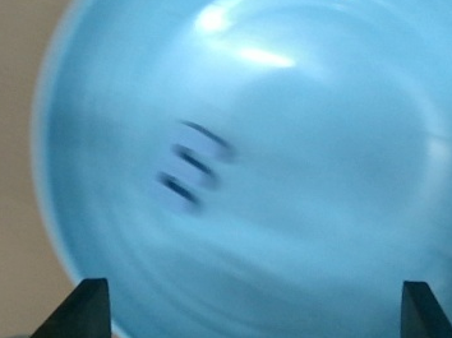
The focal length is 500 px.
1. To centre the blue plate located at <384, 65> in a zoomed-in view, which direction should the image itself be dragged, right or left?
left
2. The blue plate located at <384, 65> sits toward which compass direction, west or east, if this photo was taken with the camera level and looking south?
west
